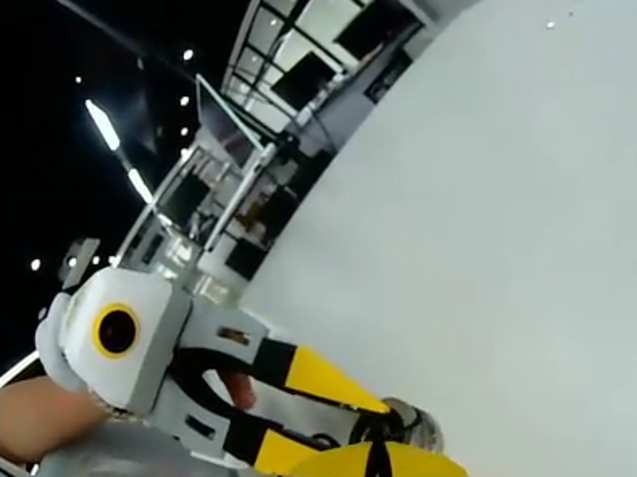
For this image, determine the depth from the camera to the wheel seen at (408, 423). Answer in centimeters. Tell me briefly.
Estimated at 11.6 cm.
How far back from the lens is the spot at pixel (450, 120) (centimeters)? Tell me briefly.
About 32.7 cm from the camera.
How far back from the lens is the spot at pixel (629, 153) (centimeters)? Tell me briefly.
11.5 cm from the camera.
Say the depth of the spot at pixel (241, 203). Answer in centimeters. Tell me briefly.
About 72.1 cm from the camera.
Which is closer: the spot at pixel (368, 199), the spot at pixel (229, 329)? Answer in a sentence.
Pretty sure it's the spot at pixel (229, 329).
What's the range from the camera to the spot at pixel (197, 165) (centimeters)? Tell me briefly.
528.3 cm or so.
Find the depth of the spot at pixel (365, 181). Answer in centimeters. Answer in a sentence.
The spot at pixel (365, 181) sits about 41.8 cm away.
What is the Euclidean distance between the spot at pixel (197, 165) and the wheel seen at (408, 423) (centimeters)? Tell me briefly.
Roughly 570.4 cm in a straight line.
